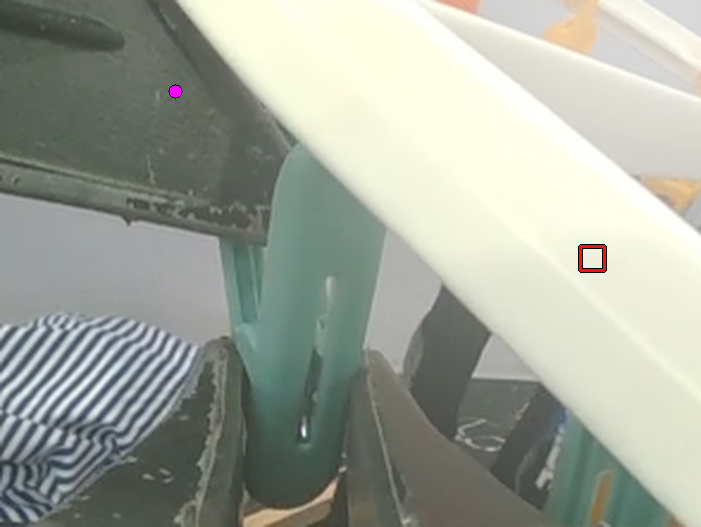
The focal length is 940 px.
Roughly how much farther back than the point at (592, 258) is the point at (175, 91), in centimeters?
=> about 5.1 cm
